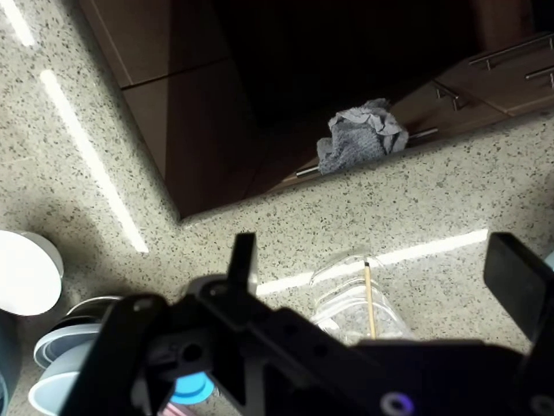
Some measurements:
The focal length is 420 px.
Comparing pixel (240,156) with pixel (411,112), the object at greater depth is pixel (240,156).
The estimated depth of pixel (97,245) from the camera is 23.7 in.
In this image, the depth of pixel (3,154) is roughly 22.3 in.
Checking pixel (107,106) against pixel (125,286), the farther from the camera turns out to be pixel (125,286).
A string stretched from pixel (240,156) to pixel (97,245) would measure 18.6 in.
